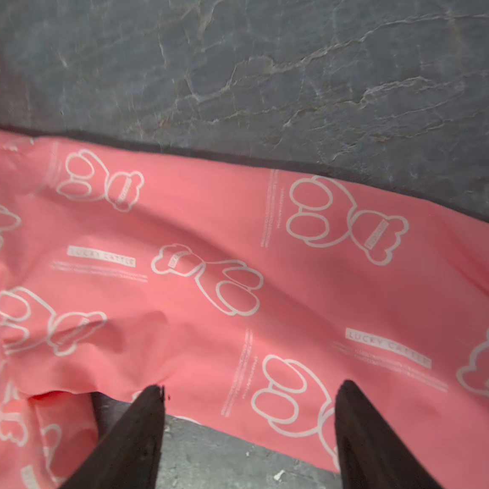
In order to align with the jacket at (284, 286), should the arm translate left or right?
Right
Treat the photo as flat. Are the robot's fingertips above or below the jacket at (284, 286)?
Below
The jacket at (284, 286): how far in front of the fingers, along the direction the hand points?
82mm
